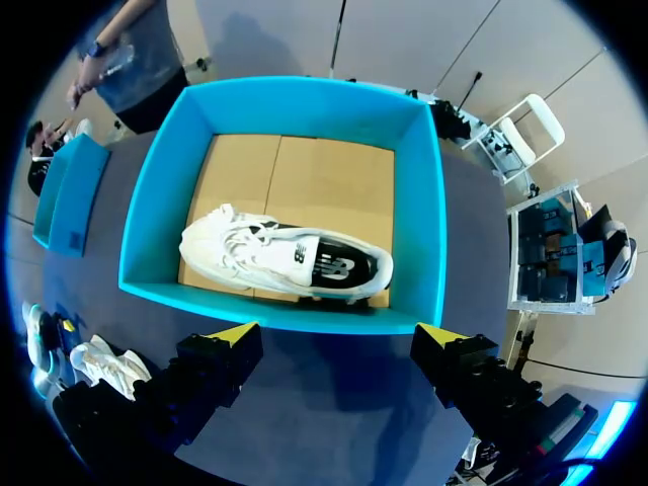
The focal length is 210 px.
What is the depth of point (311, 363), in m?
0.300
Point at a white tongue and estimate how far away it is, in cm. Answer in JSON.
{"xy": [287, 257], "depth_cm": 21.7}
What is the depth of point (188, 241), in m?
0.238
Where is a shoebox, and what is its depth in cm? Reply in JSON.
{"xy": [345, 115], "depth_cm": 28.6}
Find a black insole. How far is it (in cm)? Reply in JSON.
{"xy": [342, 267], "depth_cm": 27.5}
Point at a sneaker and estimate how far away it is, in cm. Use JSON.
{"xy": [241, 250], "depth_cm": 22.5}
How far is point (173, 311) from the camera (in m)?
0.278
